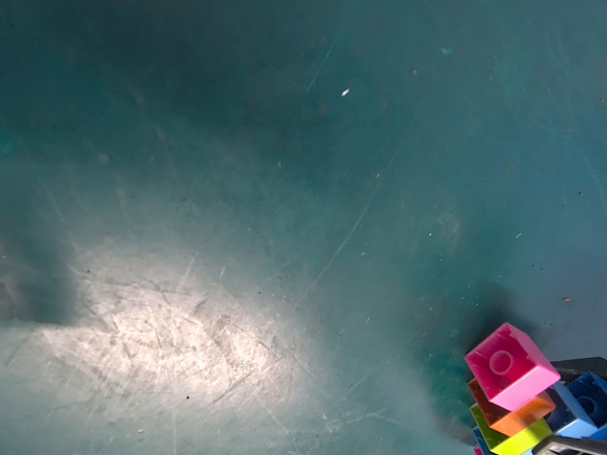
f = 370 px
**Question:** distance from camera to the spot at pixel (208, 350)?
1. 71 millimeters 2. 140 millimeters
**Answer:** 2

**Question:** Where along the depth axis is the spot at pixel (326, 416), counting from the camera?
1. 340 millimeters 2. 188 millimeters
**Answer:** 2

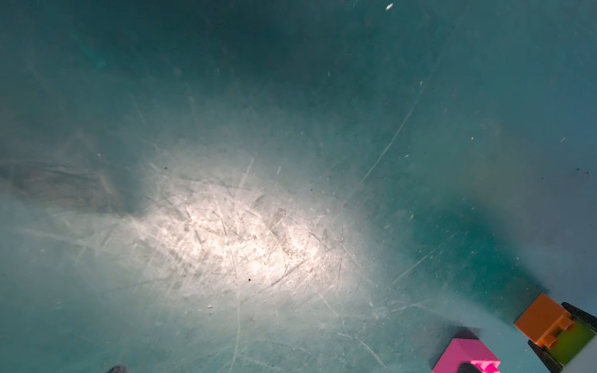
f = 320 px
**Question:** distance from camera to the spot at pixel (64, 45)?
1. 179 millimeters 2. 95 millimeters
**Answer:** 2

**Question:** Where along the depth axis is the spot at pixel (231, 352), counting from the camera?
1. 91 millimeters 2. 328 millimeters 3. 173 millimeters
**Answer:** 3

